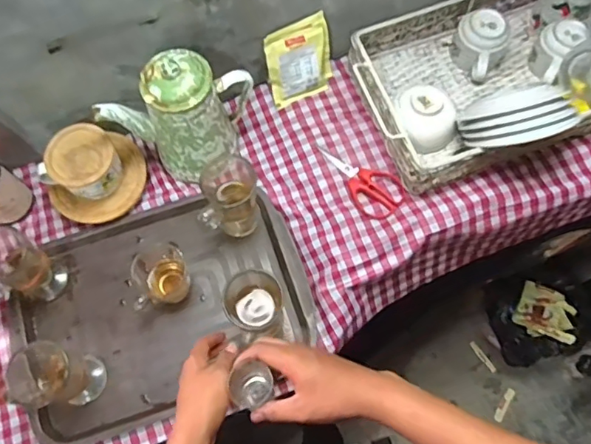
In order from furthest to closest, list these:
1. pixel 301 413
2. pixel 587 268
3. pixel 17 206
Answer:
pixel 587 268, pixel 17 206, pixel 301 413

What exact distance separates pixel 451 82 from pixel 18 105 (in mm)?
658

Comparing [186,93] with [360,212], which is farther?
[360,212]

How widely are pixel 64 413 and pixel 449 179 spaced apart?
649 mm

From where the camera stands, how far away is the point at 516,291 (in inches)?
51.32

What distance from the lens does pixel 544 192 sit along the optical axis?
77.8 cm

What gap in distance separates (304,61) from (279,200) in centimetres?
21.5

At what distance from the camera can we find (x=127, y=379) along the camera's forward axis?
0.721 meters

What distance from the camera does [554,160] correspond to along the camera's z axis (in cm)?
80.1

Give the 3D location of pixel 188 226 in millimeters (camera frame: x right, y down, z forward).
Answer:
(-168, 6, 789)

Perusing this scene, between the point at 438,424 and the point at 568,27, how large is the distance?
0.642 m

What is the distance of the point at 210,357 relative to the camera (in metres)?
0.595

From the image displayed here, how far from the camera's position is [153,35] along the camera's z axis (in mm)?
683

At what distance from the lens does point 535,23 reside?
0.870 meters

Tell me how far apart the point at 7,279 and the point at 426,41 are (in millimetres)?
735

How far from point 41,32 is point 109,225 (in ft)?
0.964

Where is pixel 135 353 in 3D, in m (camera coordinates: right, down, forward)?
(-0.231, 0.188, 0.728)

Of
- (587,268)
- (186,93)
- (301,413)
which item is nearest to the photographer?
(301,413)

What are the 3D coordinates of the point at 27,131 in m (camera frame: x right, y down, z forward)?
(-0.407, -0.137, 0.756)

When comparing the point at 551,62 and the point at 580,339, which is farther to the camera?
the point at 580,339

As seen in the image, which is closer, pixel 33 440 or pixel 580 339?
pixel 33 440

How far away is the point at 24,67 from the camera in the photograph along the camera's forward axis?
0.651 meters

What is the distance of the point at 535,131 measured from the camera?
28.55 inches
